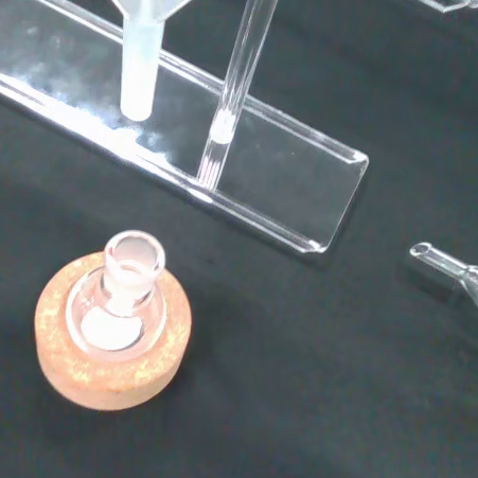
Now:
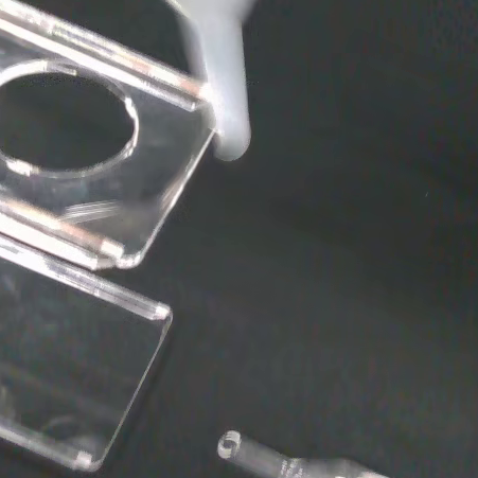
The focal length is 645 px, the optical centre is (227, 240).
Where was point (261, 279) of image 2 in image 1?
[432, 145]
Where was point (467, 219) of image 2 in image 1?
out of view
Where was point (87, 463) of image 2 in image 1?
[316, 249]
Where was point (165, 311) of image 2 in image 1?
[362, 156]
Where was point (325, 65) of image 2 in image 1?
hidden
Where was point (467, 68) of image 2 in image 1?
out of view
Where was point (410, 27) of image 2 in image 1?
out of view
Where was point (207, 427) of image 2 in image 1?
[400, 238]
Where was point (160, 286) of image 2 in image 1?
[355, 140]
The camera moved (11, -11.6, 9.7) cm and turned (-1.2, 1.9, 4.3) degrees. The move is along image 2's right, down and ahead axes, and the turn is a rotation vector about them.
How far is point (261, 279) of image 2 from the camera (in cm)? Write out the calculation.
Same point in image 1: (432, 145)
Lens distortion: small
With the camera's turn undone = (432, 145) rotated by (1.2, -1.9, -4.3) degrees = (401, 118)
Shift in y = 118 - 279 = -161 px
Pixels from centre = 118 - 240 = -122 px
Depth = (focal length * move down - pixels from centre * move ahead) / shift = (645 * (-11.6) - (-122) * 9.7) / (-161) = (-7482 - (-1183.4)) / (-161) = -6298.6 / (-161) = 39.1 cm
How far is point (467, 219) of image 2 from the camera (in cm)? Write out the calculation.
Same point in image 1: out of view, so can't triangulate
Depth by eye ~ 45.1 cm
